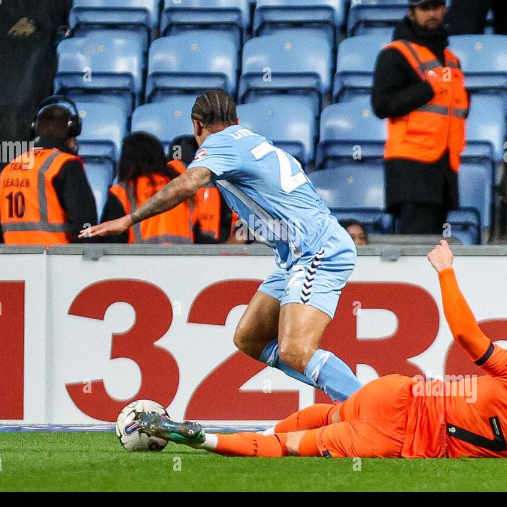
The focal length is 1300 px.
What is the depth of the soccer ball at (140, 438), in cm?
600.8
